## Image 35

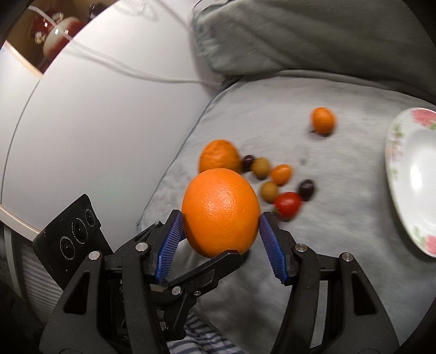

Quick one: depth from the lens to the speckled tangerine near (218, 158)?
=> I'd estimate 21.4 cm.
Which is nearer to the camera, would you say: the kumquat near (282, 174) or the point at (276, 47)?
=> The kumquat near (282, 174) is closer.
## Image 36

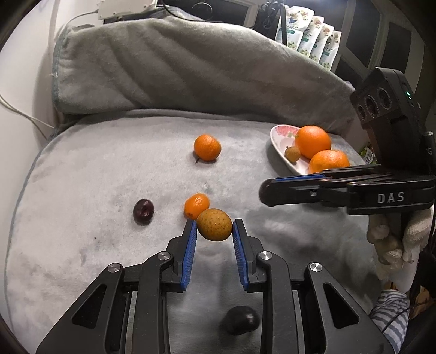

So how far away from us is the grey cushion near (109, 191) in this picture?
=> The depth is 16.3 cm.
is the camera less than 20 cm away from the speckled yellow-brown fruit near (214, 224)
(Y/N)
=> Y
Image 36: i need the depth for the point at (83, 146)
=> About 20.0 cm from the camera.
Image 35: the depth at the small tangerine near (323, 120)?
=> Its depth is about 18.0 cm.
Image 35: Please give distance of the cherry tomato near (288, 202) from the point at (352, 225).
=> Around 8.1 cm.
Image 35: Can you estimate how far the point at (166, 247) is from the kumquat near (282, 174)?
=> I get 16.4 cm.
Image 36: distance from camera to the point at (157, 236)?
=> Roughly 14.3 cm from the viewpoint.
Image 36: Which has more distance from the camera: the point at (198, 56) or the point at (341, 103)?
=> The more distant is the point at (341, 103).
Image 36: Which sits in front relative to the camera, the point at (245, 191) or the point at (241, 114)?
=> Going with the point at (245, 191).
